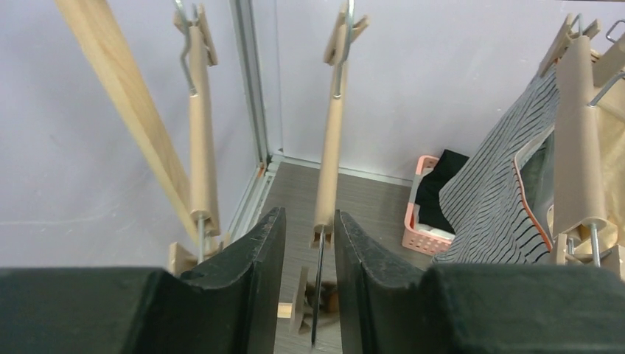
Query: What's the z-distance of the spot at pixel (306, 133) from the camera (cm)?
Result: About 76.9 centimetres.
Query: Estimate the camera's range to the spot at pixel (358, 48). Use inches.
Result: About 22.8 inches.
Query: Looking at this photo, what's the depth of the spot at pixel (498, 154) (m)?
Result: About 0.363 metres.
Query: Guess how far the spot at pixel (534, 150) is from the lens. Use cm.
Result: About 25.7 centimetres.
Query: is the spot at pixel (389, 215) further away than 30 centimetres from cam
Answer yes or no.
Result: Yes.
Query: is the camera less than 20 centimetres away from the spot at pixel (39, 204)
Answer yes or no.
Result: No.
